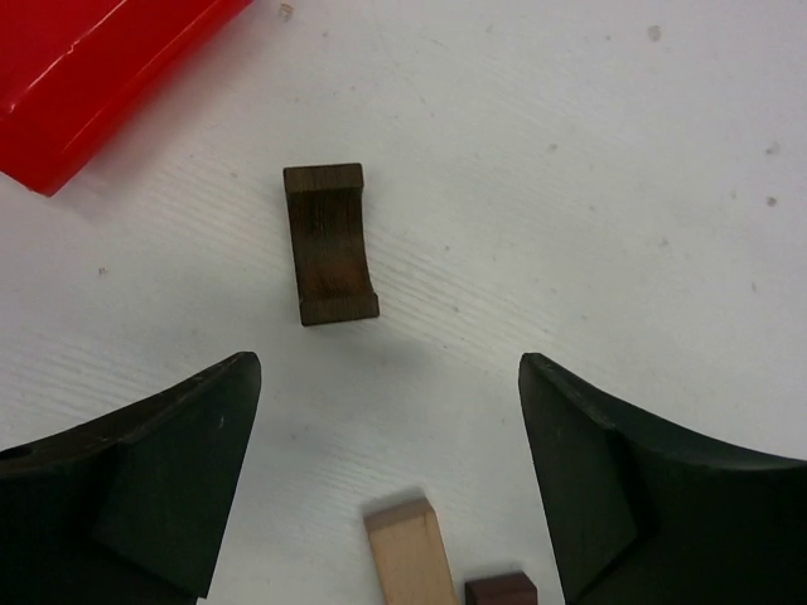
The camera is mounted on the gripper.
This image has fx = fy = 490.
end effector lateral offset to the red bin at pixel x=88, y=76: Left 97 millimetres.
the dark arched block at pixel x=330, y=246 L/R of the gripper: Left.
forward gap from the jaw tips along the approach axis to the red bin at pixel x=88, y=76: 83 millimetres.
